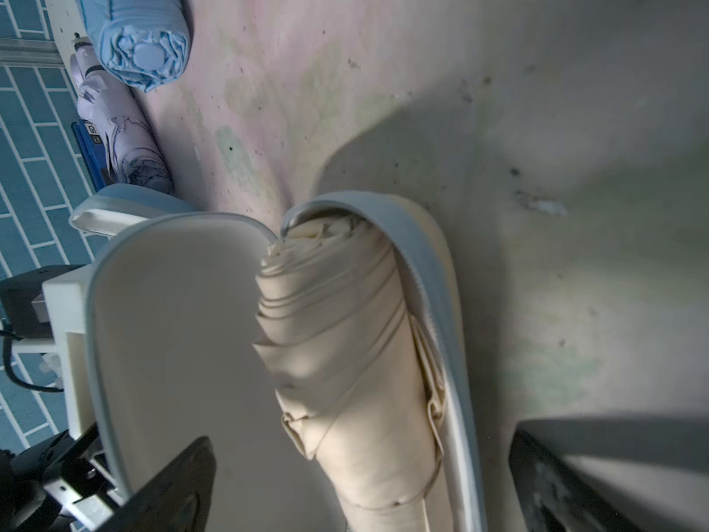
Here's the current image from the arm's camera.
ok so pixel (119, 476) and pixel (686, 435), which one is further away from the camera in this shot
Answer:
pixel (119, 476)
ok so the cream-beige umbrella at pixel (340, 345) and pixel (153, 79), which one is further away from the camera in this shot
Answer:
pixel (153, 79)
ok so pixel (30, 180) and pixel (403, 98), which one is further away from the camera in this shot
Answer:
pixel (30, 180)
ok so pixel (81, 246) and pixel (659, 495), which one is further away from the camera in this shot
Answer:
pixel (81, 246)
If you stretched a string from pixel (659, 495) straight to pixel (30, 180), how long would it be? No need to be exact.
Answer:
approx. 0.93 m
